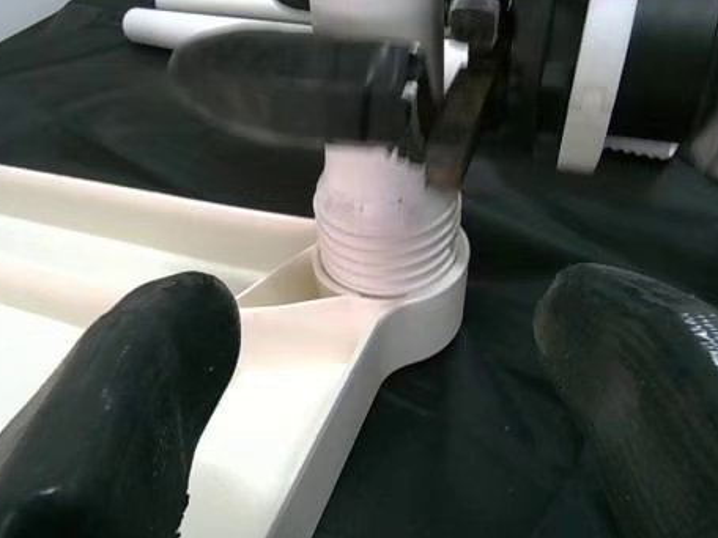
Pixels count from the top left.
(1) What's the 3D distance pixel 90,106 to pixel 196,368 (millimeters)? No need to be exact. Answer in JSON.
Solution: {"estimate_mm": 404}
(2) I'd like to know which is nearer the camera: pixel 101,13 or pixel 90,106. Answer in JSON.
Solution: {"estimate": "pixel 90,106"}
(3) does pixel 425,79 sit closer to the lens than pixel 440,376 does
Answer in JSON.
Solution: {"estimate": true}
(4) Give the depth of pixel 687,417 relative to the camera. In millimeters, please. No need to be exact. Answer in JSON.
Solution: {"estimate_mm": 67}
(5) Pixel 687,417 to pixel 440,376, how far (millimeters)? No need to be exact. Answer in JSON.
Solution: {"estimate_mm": 186}
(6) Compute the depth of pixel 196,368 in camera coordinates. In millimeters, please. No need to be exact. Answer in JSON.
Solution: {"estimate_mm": 81}
